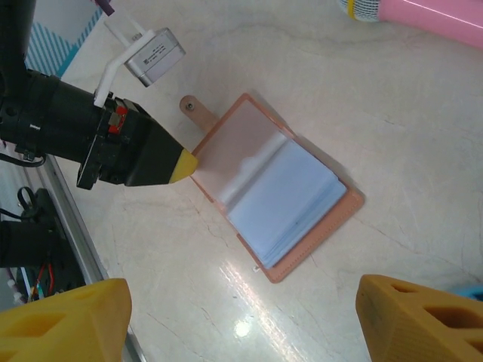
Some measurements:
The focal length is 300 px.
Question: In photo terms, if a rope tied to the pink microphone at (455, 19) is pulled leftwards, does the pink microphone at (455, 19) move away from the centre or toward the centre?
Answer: toward the centre

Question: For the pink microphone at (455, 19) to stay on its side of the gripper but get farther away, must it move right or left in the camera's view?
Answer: right

